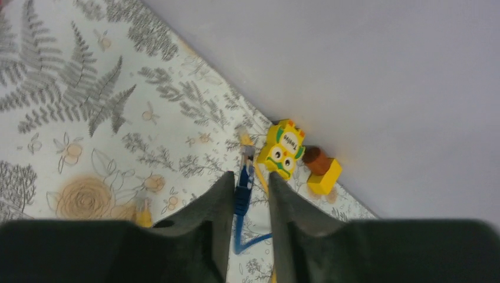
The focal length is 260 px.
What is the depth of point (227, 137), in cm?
29.9
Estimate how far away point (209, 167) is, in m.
0.28
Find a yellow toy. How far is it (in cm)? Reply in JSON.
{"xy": [282, 151], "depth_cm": 32.3}
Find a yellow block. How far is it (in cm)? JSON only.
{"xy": [320, 183], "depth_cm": 35.5}
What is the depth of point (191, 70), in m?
0.28
